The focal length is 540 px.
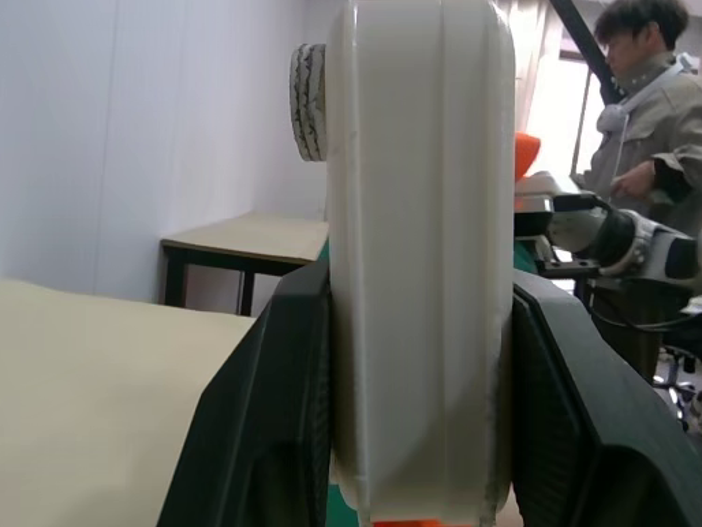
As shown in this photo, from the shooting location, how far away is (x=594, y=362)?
6.3 cm

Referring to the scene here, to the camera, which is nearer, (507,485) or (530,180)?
(507,485)

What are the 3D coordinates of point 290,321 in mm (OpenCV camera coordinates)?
(-8, 7, 70)

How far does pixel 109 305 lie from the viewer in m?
0.82

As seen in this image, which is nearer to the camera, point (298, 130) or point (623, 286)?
point (298, 130)

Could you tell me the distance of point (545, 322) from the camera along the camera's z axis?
0.07 meters

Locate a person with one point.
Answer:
[665, 157]

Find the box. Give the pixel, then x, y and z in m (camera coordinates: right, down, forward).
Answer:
(415, 254), at (0.009, -0.001, 0.073)

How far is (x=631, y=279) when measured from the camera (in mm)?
430

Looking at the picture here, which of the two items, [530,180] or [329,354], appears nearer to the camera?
[329,354]

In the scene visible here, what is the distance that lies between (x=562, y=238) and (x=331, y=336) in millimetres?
367

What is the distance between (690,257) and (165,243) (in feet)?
3.44

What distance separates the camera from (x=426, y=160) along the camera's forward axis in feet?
0.24

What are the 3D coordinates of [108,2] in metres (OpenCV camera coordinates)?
(-0.398, -0.430, 0.870)

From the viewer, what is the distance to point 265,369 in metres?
0.06

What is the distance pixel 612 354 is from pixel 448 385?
0.02 metres

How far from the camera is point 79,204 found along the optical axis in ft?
2.91

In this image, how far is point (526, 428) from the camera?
0.07 meters
